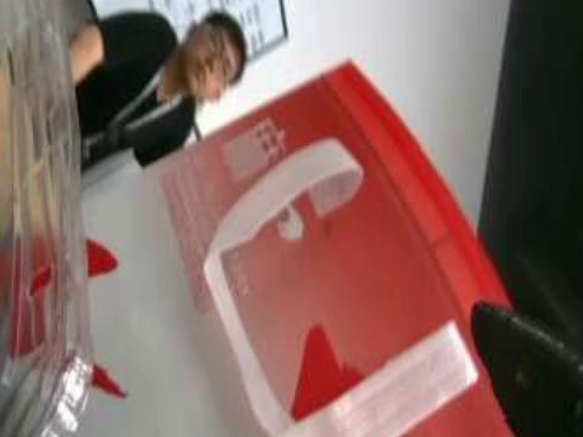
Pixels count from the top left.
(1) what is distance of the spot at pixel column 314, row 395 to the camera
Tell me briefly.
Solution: The camera is 0.31 m from the spot at pixel column 314, row 395.
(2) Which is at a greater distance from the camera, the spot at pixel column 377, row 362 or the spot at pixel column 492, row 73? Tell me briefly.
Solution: the spot at pixel column 492, row 73
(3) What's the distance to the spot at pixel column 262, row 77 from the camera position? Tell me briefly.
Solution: It's roughly 3.36 m from the lens.
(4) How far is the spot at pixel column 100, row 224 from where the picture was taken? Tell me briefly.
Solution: Somewhere near 0.38 m.
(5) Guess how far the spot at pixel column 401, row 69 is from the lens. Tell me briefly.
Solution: Estimated at 3.79 m.
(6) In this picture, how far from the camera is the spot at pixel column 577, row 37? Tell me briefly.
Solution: It's about 3.41 m away.
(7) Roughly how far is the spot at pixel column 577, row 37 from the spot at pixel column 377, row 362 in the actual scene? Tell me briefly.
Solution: My estimate is 3.49 m.
